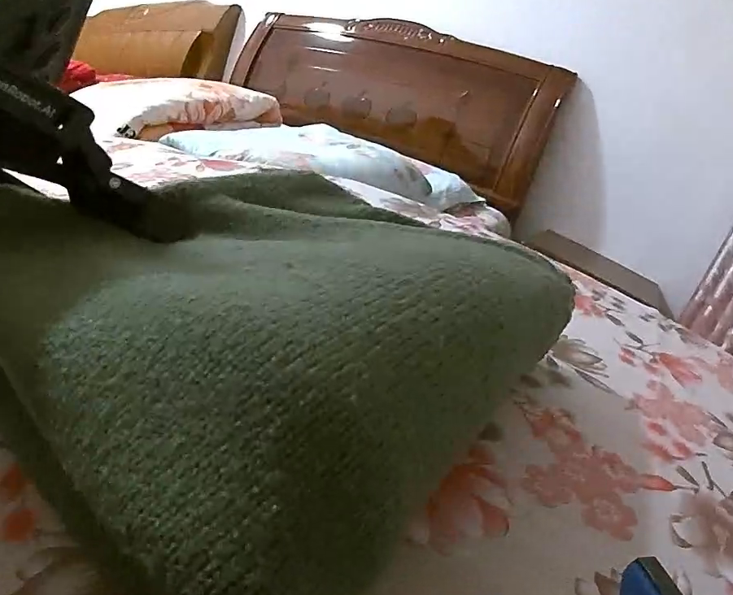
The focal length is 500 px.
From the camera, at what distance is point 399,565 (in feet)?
0.48

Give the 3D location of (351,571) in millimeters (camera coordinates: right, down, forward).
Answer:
(-5, 57, 95)

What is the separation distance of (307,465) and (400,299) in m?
0.06

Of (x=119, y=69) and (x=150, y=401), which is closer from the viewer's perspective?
(x=150, y=401)

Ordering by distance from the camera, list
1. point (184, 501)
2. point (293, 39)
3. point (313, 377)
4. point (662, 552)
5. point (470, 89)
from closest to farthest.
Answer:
point (184, 501) → point (313, 377) → point (662, 552) → point (470, 89) → point (293, 39)

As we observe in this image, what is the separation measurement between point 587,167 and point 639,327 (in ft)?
4.67

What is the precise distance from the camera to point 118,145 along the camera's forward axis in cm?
63.1

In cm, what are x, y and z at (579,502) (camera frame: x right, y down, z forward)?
(9.2, 8.7, 18.9)

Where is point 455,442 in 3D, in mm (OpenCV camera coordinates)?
(26, 42, 139)

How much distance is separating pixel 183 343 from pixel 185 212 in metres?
0.11

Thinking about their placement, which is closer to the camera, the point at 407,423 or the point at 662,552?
the point at 407,423

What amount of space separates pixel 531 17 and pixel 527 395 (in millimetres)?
1847

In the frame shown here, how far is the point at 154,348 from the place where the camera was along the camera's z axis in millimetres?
107

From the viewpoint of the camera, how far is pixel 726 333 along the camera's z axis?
3.069 ft

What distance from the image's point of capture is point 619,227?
1625 millimetres

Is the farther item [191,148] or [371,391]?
[191,148]

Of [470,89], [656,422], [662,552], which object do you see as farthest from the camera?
[470,89]

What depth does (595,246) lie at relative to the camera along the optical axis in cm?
169.3

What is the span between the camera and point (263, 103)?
1505mm

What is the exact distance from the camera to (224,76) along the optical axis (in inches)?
93.82

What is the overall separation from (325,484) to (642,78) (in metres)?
1.87

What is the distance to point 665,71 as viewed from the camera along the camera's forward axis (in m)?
1.42

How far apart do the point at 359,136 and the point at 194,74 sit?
1105 mm
